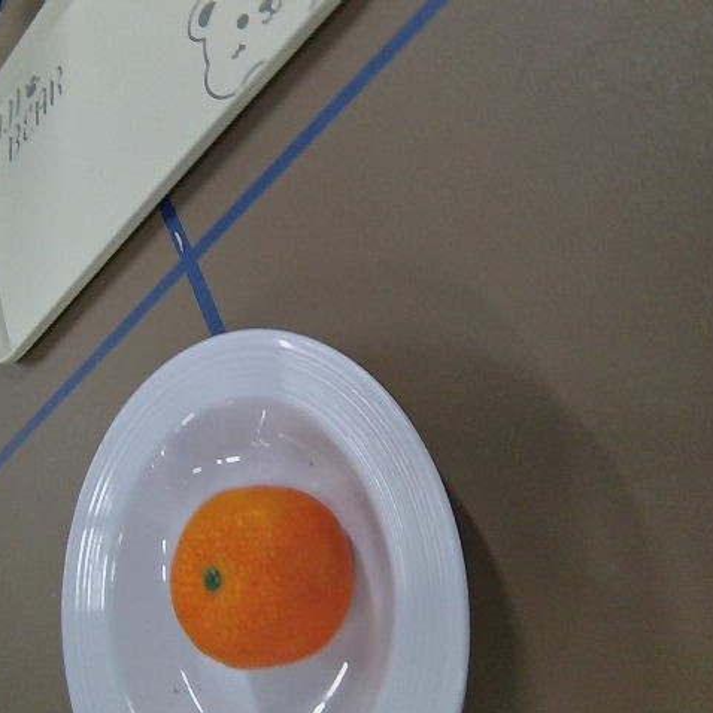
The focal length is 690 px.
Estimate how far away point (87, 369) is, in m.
0.42
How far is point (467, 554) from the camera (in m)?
0.25
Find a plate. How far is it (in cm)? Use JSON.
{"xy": [252, 406], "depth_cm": 29.2}
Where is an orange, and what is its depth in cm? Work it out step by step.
Position in the image: (261, 567)
Endpoints: (170, 577), (354, 577)
Size in pixels = 354 - 170 = 184 px
Physical size ≈ 7.1 cm
Distance from the camera = focal length · physical size / size in pixels = 690 · 7.1 / 184 = 26.6 cm
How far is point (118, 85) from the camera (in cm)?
45.3
